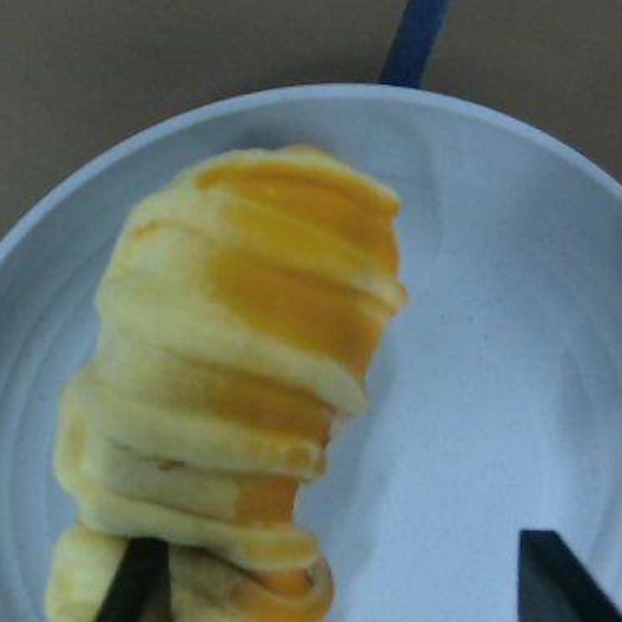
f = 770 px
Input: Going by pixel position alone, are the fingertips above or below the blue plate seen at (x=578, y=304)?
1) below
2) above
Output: 1) below
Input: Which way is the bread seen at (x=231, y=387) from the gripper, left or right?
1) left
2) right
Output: 1) left
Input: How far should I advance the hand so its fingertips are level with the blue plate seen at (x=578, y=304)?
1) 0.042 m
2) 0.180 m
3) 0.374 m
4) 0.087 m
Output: 1) 0.042 m
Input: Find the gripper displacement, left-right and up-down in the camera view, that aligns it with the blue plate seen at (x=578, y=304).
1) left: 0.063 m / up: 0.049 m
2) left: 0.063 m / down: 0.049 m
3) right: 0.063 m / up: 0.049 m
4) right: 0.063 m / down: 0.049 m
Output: 3) right: 0.063 m / up: 0.049 m
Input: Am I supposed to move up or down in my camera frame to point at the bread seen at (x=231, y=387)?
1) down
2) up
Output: 2) up
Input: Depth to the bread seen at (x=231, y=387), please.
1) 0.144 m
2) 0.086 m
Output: 1) 0.144 m
